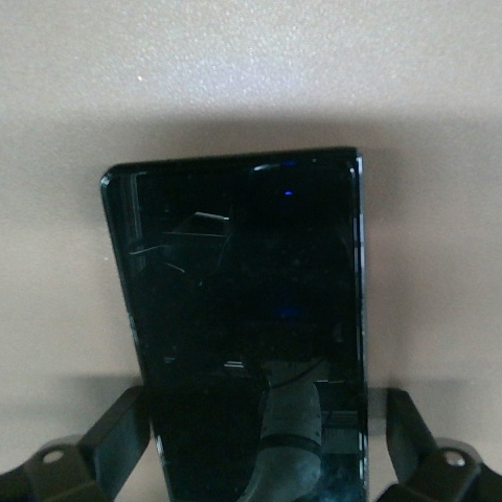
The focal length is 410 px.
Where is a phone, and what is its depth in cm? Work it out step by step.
Location: (238, 248)
Edges: (133, 329), (363, 324)
Size in the image = √((363 - 133)² + (329 - 324)²) = 230 px
True size ≈ 6.7 cm
Depth = focal length × true size / size in the image = 410 × 6.7 / 230 = 11.9 cm
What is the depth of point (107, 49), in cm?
10.5
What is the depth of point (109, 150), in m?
0.114
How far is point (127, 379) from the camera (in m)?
0.139
